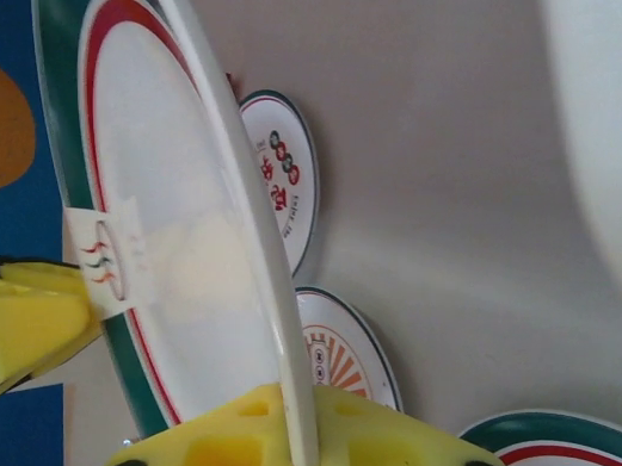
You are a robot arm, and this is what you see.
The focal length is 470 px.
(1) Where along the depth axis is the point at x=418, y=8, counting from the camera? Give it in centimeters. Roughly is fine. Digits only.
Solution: 29
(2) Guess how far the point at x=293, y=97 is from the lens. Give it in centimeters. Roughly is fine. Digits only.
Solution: 39
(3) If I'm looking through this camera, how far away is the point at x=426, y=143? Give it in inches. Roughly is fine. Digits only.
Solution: 11
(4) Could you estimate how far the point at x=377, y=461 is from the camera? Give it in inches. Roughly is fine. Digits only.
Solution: 3
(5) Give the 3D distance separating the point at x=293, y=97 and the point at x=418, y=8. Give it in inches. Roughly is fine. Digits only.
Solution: 5
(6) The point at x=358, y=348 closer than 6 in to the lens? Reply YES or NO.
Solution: NO
